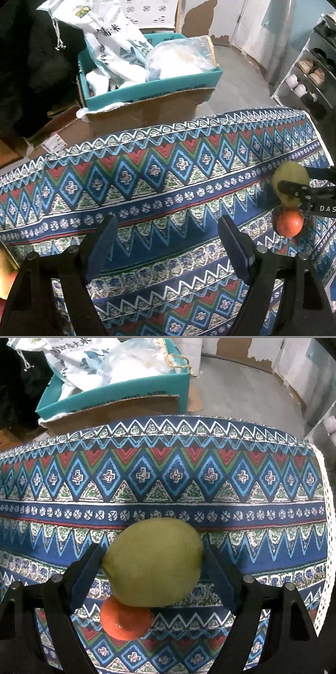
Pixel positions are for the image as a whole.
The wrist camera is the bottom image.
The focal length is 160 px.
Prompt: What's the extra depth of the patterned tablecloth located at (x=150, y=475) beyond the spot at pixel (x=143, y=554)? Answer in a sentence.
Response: It's 0.070m deeper.

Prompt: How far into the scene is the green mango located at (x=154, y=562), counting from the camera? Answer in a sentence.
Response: That's 0.086m.

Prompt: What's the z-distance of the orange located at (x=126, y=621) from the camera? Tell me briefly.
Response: Roughly 0.097m.

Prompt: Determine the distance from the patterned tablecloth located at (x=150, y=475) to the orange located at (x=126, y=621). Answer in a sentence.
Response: My estimate is 0.136m.

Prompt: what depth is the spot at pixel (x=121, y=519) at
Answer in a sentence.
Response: It's roughly 0.153m from the lens.

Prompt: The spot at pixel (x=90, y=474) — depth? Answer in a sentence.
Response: It's 0.153m away.

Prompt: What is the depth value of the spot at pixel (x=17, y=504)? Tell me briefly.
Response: Approximately 0.150m.

